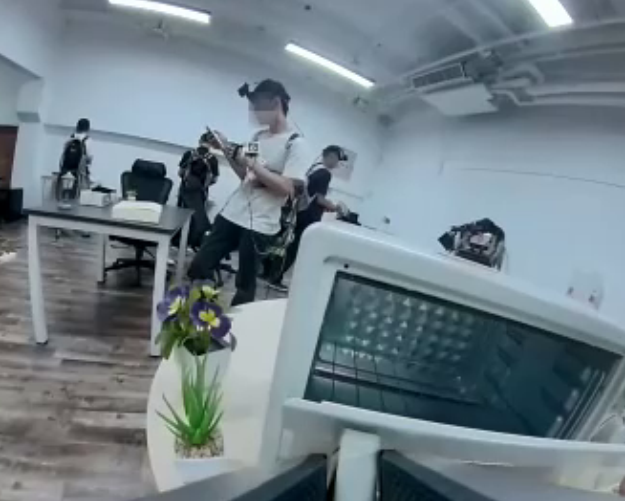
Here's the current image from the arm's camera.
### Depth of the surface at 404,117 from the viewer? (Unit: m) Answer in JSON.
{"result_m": 5.11}

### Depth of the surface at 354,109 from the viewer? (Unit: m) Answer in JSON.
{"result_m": 5.03}

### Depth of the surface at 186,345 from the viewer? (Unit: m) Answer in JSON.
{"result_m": 0.36}

